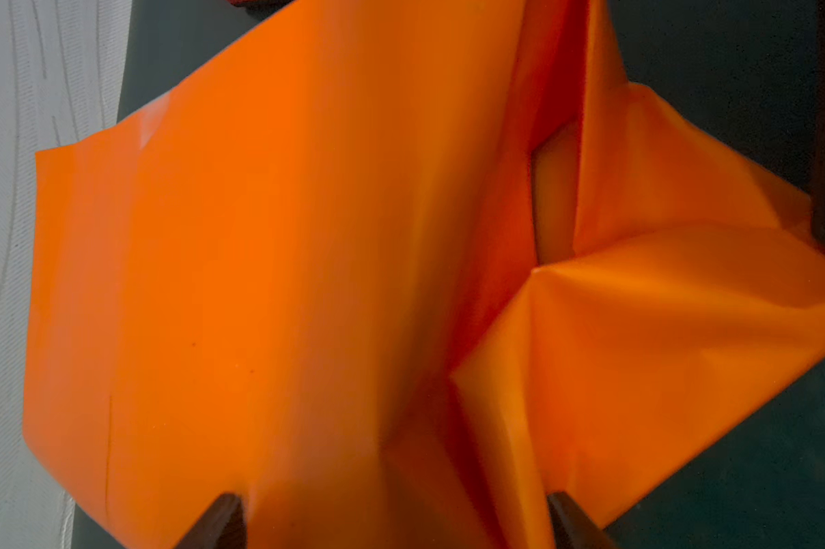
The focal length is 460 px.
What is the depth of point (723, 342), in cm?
9.5
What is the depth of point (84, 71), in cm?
39.2
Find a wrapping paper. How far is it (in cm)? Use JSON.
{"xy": [415, 286], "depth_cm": 8.1}
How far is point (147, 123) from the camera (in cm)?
14.0
